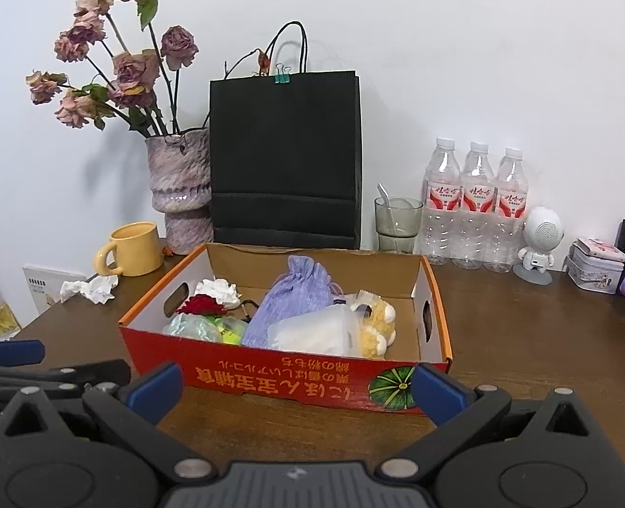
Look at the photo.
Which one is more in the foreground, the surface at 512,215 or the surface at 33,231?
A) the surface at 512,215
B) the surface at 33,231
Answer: A)
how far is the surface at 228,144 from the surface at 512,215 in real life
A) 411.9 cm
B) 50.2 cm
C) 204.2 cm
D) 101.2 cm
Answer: B)
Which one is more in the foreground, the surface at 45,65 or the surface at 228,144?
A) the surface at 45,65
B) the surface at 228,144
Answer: B)
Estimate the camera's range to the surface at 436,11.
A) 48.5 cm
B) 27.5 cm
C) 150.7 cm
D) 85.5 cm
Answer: A)
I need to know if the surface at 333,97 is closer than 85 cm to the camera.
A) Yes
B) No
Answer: A)
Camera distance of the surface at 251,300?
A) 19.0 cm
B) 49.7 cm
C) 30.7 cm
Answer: B)
